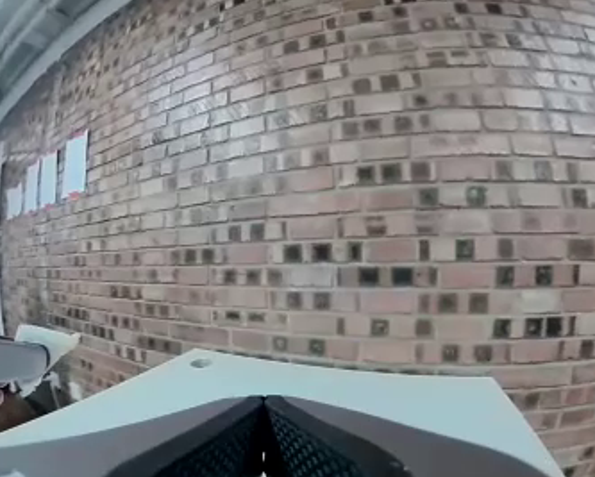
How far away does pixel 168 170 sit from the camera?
0.827 meters

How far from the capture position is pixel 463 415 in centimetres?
37.9

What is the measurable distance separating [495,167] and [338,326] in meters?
0.531

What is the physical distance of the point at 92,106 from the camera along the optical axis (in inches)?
39.92

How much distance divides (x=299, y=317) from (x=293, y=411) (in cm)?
59.9

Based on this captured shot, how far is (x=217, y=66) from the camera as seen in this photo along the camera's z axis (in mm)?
800

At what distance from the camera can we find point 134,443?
55 millimetres

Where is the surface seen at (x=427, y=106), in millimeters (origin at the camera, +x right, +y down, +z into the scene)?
(322, -325, 613)

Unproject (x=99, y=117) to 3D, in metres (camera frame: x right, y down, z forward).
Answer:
(-0.873, -0.575, 0.984)

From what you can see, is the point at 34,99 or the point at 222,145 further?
the point at 34,99

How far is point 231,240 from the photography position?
2.428 ft

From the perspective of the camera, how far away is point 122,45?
38.87 inches

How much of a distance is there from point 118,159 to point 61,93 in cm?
89.9

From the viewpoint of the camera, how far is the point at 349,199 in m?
0.655

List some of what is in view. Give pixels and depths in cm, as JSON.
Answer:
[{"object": "table", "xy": [388, 395], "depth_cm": 47.9}]

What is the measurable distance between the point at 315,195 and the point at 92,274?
38.22 inches

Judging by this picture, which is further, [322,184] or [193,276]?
[193,276]

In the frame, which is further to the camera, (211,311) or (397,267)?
(211,311)
